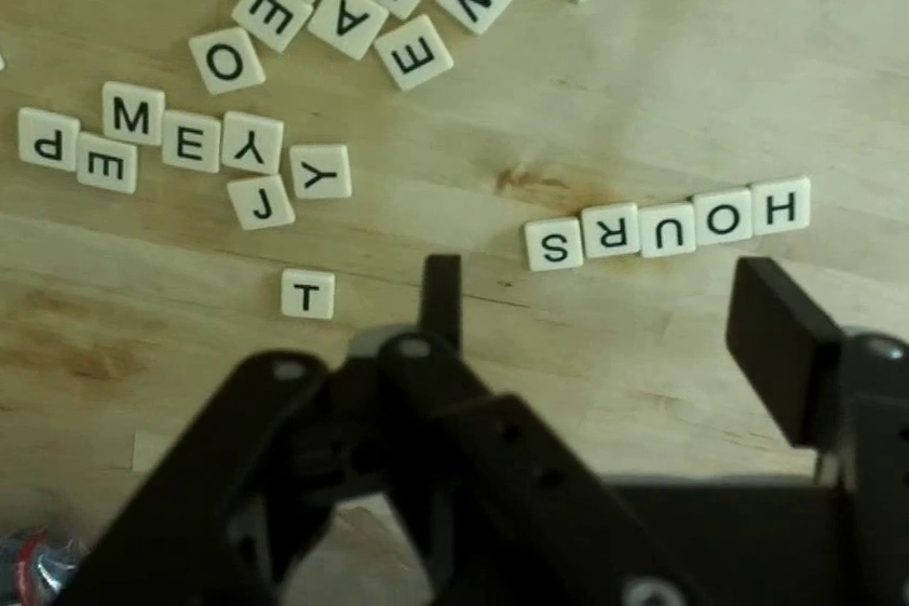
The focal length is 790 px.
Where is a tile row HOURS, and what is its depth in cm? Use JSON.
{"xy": [667, 229], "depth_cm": 26.5}
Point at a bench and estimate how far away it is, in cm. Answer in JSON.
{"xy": [855, 66], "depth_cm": 24.1}
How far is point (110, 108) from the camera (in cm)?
25.2
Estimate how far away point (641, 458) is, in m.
0.322
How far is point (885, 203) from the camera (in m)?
0.263
